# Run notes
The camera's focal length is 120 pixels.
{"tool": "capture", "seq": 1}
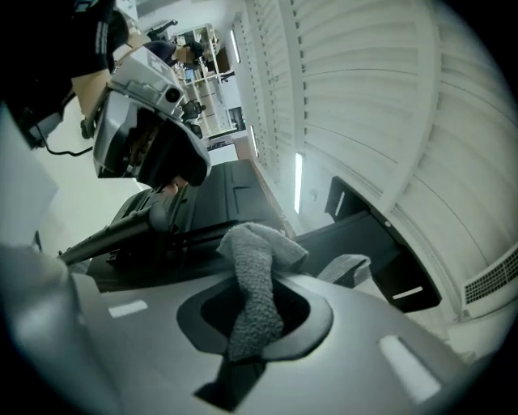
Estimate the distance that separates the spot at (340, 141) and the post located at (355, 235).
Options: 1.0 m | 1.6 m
1.6 m
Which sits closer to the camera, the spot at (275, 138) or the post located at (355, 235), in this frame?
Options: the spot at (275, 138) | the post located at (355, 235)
the post located at (355, 235)
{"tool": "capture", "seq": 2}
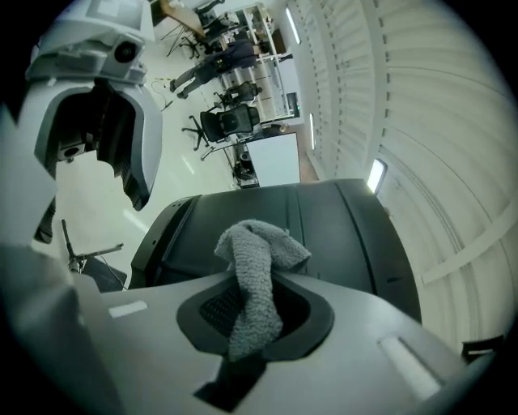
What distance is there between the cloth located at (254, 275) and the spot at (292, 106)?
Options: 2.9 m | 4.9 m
4.9 m
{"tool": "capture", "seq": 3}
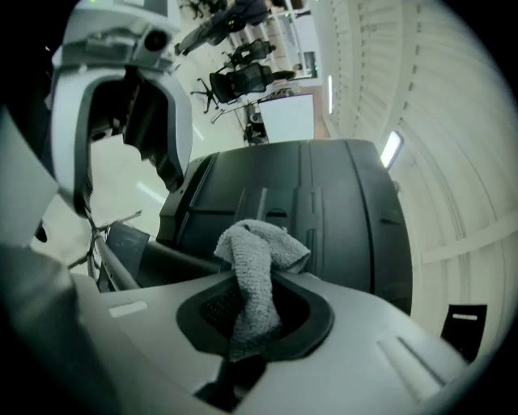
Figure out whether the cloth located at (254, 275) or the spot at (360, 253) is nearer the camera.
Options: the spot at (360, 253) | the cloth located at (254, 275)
the cloth located at (254, 275)
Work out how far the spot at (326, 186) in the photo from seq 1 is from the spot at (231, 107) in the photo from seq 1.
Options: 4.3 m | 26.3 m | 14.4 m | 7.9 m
4.3 m
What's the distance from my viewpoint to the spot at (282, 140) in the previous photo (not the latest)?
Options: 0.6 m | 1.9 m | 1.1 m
1.9 m
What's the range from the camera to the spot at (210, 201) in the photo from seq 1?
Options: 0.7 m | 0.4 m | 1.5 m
0.4 m
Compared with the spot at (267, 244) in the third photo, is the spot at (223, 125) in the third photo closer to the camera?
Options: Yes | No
No
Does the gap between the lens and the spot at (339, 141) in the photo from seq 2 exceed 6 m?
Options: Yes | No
No
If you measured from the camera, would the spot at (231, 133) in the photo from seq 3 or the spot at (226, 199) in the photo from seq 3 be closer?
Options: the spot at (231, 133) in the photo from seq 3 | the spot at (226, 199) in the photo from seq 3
the spot at (226, 199) in the photo from seq 3
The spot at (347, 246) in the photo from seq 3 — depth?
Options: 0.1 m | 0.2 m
0.2 m
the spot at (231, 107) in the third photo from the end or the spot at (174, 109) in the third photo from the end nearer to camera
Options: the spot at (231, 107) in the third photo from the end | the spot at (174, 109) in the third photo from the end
the spot at (174, 109) in the third photo from the end
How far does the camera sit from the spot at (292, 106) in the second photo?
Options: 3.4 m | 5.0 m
3.4 m
